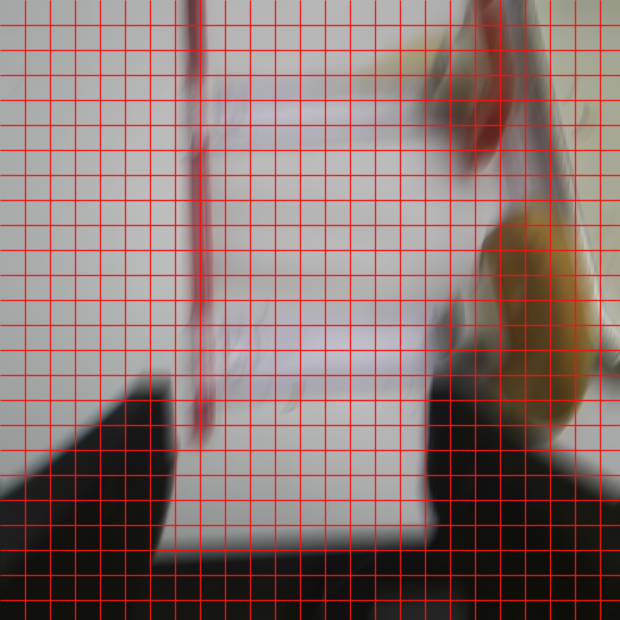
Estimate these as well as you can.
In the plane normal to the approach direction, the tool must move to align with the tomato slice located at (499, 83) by 96 millimeters to the right and 47 millimeters up.
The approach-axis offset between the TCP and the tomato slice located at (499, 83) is 206 millimeters.
